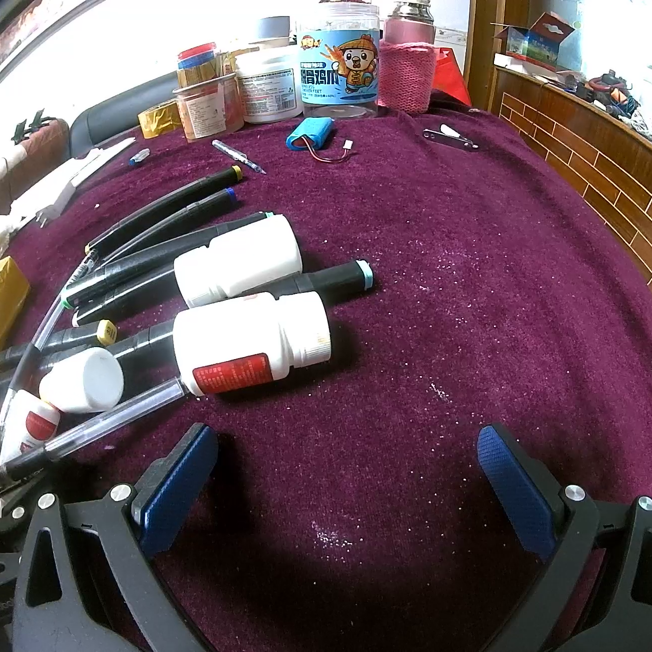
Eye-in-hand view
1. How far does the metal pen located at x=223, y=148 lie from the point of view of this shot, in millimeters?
265 millimeters
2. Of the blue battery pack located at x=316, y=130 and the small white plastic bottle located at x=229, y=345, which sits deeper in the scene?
the blue battery pack
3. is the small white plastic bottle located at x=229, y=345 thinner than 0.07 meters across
yes
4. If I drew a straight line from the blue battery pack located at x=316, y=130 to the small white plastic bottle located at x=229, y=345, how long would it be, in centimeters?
25.5 centimeters
